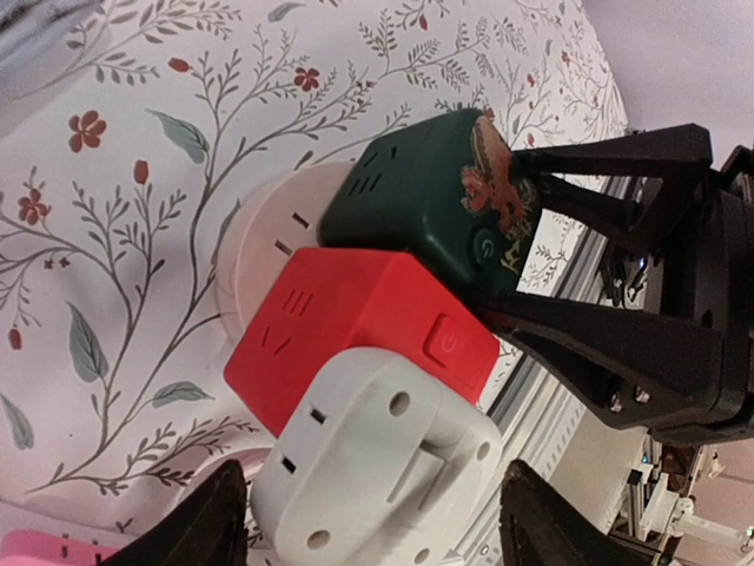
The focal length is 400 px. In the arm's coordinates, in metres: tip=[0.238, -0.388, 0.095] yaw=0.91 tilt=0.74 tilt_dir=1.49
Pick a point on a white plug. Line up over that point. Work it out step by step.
White plug: at (377, 472)
Spot straight below the gripper: (374, 485)
Gap right in the picture ≈ -0.006 m
Gap up in the picture ≈ 0.011 m
Picture right, in the arm's axes = (cos(yaw), sin(yaw)) = (cos(0.91), sin(0.91)) = (0.614, 0.790)
Picture up, in the arm's axes = (-sin(yaw), cos(yaw)) = (-0.790, 0.614)
Move = gap right × picture right + gap up × picture up = -0.006 × (0.614, 0.790) + 0.011 × (-0.790, 0.614) = (-0.012, 0.002) m
Target = tip + move = (0.238, -0.388) + (-0.012, 0.002) = (0.226, -0.386) m
Distance to move = √((-0.012)² + 0.002²) = 0.012 m
Already lined up (within 0.02 m)? 0.012 < 0.02, so yes
